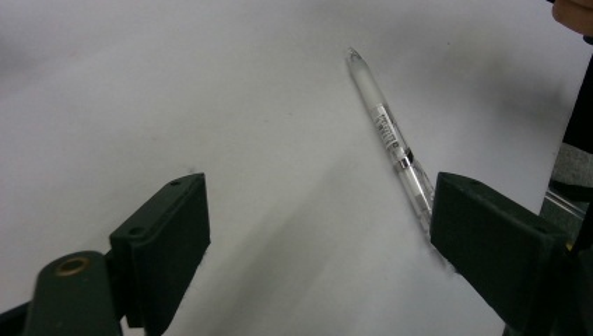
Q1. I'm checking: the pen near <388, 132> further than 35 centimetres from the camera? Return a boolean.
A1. False

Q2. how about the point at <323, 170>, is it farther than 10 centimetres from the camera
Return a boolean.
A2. True

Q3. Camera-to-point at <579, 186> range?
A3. ~108.7 centimetres

